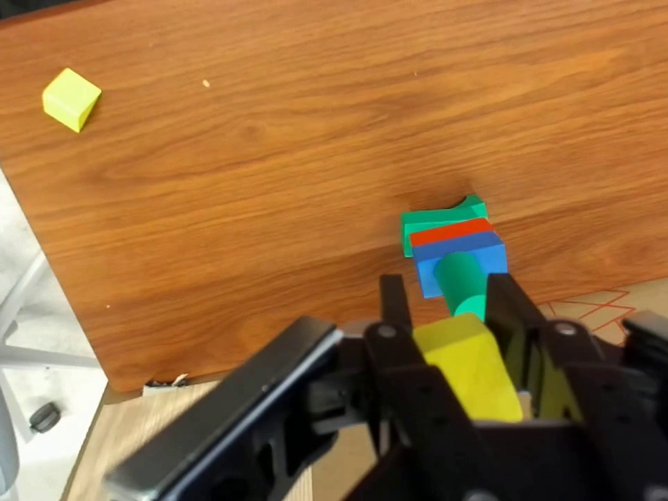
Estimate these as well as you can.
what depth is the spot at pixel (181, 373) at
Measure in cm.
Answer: 51.7 cm
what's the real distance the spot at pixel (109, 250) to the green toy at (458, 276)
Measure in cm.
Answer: 31.7 cm
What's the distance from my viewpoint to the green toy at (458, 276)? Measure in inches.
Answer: 12.3 in
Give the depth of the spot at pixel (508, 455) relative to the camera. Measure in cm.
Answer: 8.5 cm
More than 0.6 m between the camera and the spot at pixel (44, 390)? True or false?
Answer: true
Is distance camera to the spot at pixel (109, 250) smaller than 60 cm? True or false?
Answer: true
